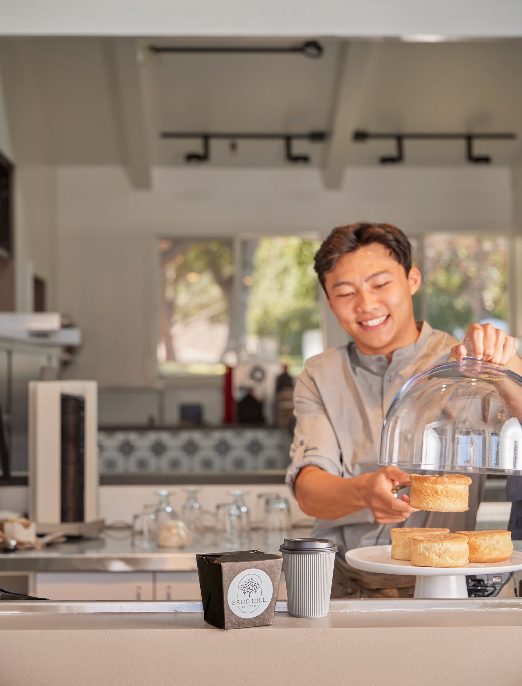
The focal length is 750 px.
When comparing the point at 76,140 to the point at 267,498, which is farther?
the point at 76,140

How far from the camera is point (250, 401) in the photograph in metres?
5.94

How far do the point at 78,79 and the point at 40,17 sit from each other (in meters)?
5.02

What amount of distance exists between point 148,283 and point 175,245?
19.7 inches

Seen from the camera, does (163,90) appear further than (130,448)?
Yes

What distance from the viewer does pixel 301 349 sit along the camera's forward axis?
7691mm

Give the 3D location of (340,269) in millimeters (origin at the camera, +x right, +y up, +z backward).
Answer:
(168, 155, -1592)

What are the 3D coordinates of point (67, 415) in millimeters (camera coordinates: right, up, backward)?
(-629, -237, -2441)

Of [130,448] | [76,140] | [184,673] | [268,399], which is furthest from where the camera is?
[76,140]

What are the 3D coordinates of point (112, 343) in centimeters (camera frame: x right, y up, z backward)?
(-148, -1, -749)

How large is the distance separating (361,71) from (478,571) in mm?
5545

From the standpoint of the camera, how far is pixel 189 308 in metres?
7.71

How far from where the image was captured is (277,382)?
238 inches

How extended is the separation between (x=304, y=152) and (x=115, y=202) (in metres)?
1.99

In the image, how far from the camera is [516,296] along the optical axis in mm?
7785

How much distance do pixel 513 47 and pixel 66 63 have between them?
12.3 feet

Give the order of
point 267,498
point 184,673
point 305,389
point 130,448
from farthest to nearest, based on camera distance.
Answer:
point 130,448 → point 267,498 → point 305,389 → point 184,673

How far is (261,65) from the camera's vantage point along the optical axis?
250 inches

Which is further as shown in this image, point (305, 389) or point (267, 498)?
point (267, 498)

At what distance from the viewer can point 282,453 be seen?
4891 mm

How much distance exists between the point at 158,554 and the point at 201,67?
5.12 meters

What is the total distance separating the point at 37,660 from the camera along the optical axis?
0.98 m

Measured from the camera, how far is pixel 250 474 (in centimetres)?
277
